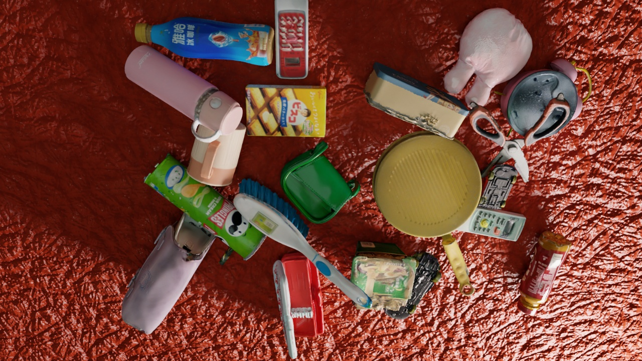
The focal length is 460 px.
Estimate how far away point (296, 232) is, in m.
0.807
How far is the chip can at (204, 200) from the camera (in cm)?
84.7
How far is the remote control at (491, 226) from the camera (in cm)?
90.5
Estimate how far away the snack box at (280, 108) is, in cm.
81.1
